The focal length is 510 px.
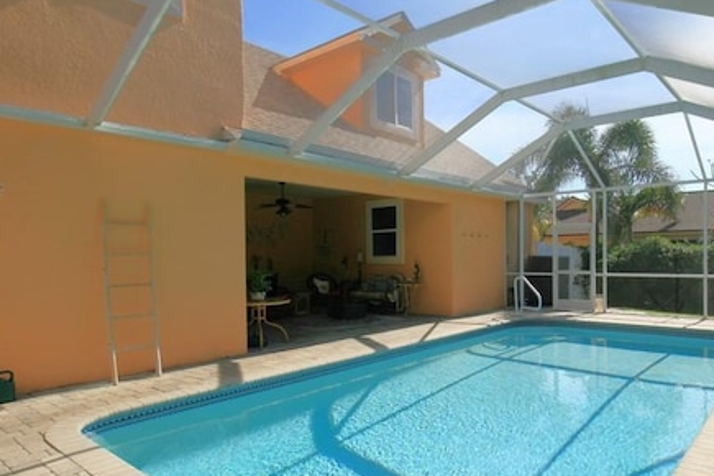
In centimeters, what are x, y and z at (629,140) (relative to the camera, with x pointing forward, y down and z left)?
(1648, -334, -931)

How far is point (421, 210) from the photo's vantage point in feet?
40.9

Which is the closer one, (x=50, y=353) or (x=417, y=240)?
(x=50, y=353)

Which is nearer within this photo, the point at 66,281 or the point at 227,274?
the point at 66,281

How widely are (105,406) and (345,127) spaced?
697cm

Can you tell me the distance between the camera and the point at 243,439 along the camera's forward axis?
536cm

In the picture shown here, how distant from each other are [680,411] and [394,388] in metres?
3.62

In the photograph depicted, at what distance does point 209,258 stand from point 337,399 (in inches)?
112

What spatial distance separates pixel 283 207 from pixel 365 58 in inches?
151

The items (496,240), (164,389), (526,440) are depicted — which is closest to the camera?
(526,440)

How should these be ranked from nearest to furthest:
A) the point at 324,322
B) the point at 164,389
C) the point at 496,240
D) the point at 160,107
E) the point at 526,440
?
1. the point at 526,440
2. the point at 164,389
3. the point at 160,107
4. the point at 324,322
5. the point at 496,240

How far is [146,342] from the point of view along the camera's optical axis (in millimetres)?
7097

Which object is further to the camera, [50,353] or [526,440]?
[50,353]

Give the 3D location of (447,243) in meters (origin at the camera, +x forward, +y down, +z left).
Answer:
(11.95, 0.15, -2.19)

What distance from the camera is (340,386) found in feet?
23.5

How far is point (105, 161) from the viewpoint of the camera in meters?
6.81

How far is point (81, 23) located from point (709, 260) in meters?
14.2

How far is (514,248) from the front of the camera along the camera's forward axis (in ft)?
46.1

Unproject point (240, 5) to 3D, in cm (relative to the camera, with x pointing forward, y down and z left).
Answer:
(864, -368, 180)

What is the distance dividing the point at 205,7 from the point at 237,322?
4.78 m

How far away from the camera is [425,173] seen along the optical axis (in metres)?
10.8

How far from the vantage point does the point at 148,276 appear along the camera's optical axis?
7117 mm

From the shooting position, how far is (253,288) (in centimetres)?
905
